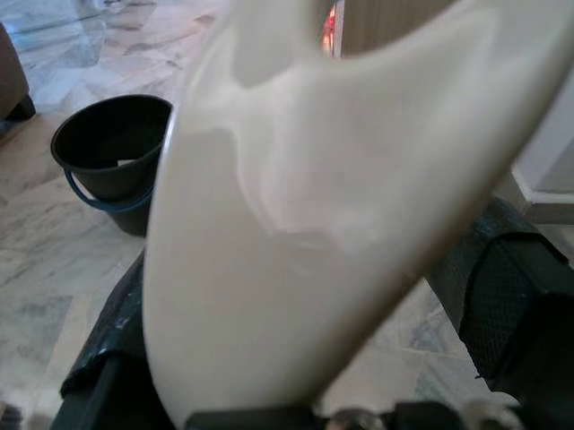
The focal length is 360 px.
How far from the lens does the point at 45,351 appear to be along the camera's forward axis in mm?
811

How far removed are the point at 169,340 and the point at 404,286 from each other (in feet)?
0.170

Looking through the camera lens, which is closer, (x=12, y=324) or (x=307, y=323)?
(x=307, y=323)

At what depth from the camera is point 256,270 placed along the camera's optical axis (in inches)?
2.94

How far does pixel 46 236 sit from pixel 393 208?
1167 mm

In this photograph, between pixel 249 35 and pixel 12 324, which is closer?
pixel 249 35

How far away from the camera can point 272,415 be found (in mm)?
69

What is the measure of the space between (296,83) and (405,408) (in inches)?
2.77

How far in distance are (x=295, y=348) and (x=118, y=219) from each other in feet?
3.096

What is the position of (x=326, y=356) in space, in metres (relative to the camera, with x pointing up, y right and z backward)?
(-0.030, 0.008, -0.074)

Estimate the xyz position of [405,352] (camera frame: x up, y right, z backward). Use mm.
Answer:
(-310, 254, -781)

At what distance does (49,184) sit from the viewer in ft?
3.741

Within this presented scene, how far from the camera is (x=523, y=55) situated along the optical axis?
0.064 meters

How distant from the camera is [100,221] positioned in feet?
3.379

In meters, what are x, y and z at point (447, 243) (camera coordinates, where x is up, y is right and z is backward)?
(-0.007, 0.031, -0.071)

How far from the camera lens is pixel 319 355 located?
0.073 metres

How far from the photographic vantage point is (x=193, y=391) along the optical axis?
3.04 inches

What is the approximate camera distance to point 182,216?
0.084 meters

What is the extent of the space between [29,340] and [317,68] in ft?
3.333

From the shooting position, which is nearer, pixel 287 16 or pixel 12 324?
pixel 287 16
